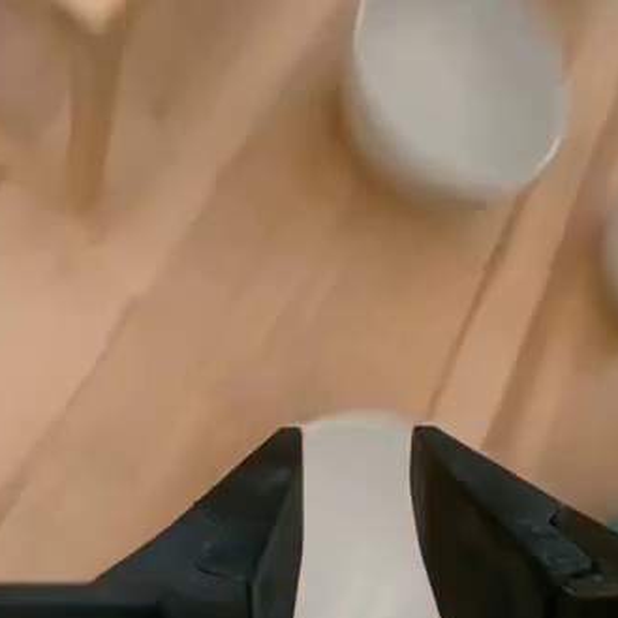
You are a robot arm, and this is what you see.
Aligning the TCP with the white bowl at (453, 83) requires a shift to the right.
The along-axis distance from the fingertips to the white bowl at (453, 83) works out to 347 millimetres.
